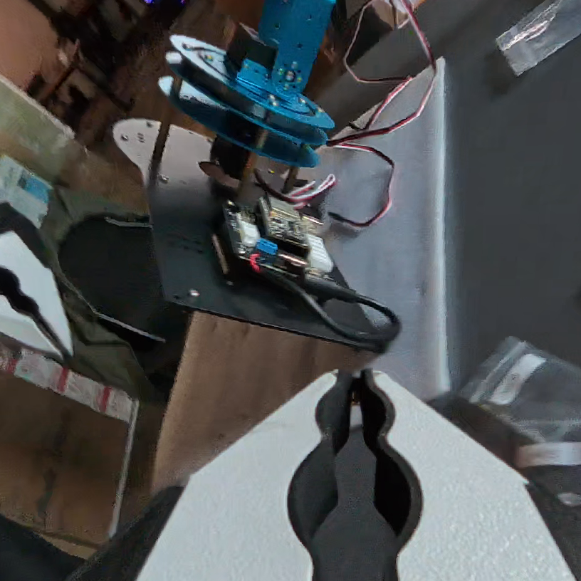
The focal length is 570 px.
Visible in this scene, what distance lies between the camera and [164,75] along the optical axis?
44.7 centimetres

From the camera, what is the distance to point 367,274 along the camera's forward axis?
399 mm

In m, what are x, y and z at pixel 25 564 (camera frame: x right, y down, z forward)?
(-0.192, 0.206, 0.413)

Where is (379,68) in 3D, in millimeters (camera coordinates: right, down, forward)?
(89, -188, 577)

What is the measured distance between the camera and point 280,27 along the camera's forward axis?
0.466 m

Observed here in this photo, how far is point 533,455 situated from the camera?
0.229 m

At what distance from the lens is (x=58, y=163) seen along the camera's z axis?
3.997 meters

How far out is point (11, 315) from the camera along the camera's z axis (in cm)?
38.5

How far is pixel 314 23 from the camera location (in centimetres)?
42.1

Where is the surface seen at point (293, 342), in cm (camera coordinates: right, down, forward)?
(0.6, 4.3, 41.9)

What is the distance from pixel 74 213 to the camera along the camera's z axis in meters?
1.972

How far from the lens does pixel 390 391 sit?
11.8 centimetres
